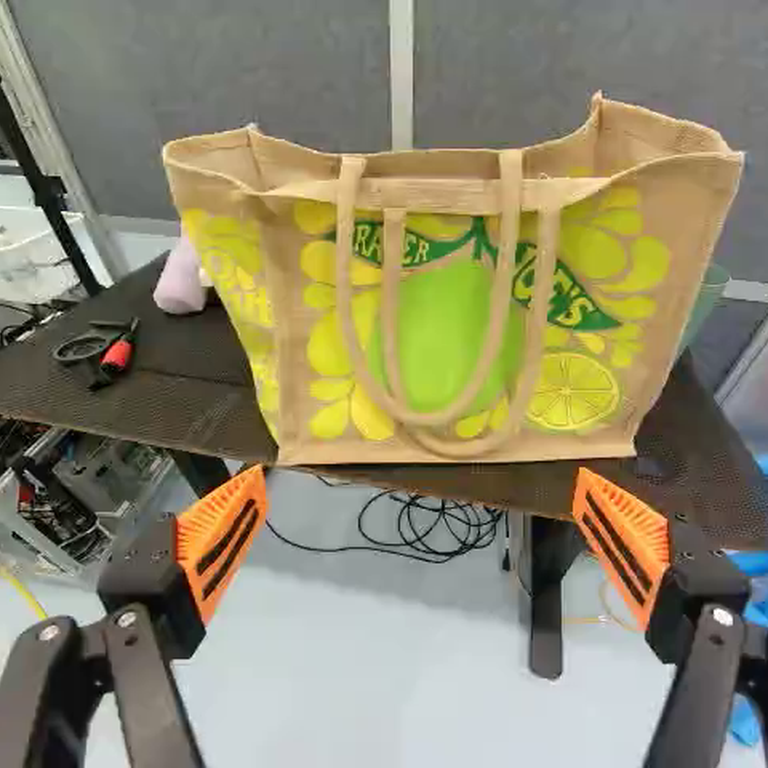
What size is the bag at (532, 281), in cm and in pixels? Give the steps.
True size ≈ 47.4 cm
Opposite edges: (228, 308), (706, 266)
Apparent size = √((706 − 228)² + (308 − 266)²) = 480 px
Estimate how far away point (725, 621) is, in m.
0.104
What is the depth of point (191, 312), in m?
0.690
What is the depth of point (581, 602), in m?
0.970
